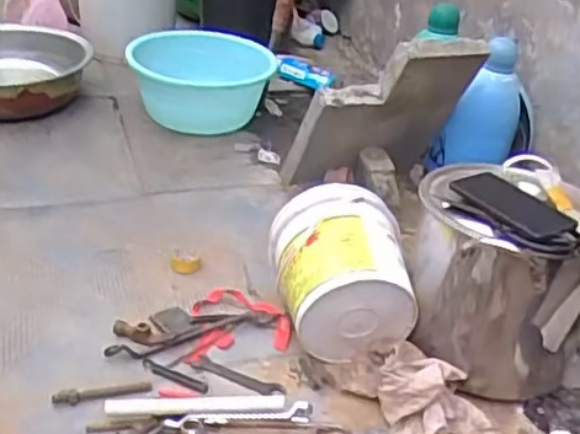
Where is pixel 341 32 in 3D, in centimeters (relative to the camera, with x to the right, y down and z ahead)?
(16.5, -59.0, 230.6)

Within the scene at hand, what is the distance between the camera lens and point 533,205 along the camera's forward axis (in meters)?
0.96

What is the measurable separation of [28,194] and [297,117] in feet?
2.46

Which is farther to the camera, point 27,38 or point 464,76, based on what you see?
point 27,38

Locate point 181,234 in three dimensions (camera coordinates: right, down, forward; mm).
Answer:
(-194, 31, 1298)

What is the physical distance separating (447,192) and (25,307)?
2.103 feet

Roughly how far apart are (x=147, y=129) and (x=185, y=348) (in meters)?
0.68

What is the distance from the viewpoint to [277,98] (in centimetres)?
183.4

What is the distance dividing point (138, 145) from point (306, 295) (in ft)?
2.25

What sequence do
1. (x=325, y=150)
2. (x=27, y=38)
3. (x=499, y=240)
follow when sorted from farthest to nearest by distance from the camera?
(x=27, y=38), (x=325, y=150), (x=499, y=240)

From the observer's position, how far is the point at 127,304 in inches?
44.74

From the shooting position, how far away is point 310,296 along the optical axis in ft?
3.25

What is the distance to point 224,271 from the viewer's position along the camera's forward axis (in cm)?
122.4

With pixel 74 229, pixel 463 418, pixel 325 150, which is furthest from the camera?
pixel 325 150

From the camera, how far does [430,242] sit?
1.08 meters

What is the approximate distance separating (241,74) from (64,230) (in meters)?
0.56

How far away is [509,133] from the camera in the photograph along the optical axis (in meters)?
1.44

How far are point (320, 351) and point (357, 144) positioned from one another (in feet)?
1.63

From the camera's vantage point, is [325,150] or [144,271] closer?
[144,271]

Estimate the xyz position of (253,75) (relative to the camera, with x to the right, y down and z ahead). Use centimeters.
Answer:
(-8.2, -31.6, 160.9)

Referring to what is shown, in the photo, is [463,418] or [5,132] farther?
[5,132]

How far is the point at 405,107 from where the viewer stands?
4.372 ft

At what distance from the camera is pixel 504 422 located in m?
1.02
